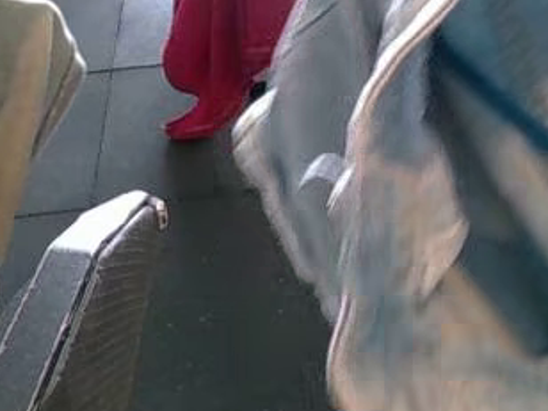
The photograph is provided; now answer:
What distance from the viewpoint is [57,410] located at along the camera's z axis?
0.074 metres

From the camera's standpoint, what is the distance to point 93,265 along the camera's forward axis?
0.282ft

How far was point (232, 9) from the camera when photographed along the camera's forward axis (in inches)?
43.53

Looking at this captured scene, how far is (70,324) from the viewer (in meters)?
0.079

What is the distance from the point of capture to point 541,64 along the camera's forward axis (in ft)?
0.695

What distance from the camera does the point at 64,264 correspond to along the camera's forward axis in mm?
87
